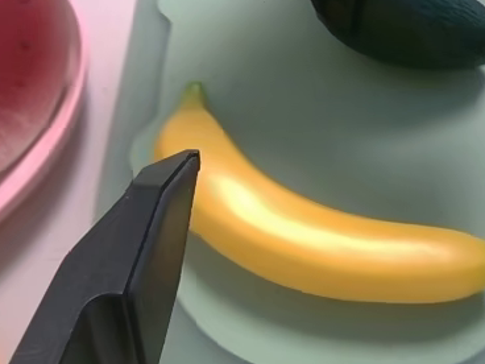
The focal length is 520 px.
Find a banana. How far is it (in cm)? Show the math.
Pixel: (309, 247)
Opposite edges: (157, 140), (448, 300)
Span in pixels = sqrt((448 - 157)^2 + (300 - 140)^2) = 332 px
True span ≈ 13.4 cm
Distance from the camera = focal length * true span / span in pixels = 520 * 13.4 / 332 = 21.0 cm
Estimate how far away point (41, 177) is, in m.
0.227
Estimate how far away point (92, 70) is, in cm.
27.9
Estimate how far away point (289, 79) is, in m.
0.269
